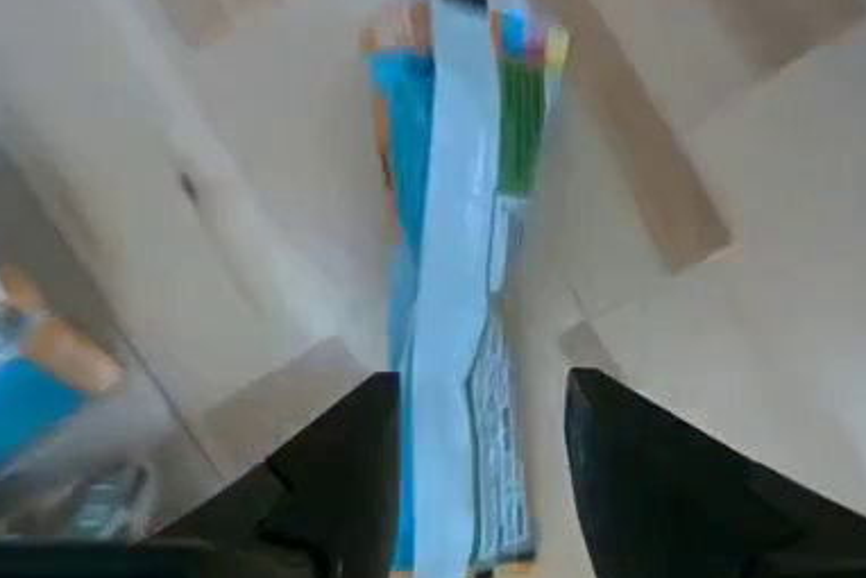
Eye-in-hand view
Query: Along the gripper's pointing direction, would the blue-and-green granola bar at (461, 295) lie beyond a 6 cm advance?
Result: No.
